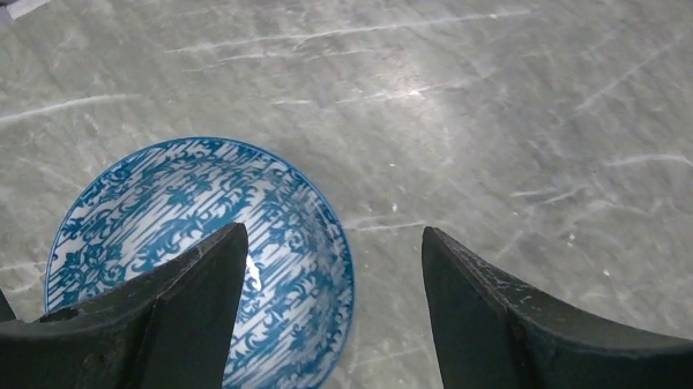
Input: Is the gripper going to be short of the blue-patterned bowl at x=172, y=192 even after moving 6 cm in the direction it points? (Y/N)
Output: N
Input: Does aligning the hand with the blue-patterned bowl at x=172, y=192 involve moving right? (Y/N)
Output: N
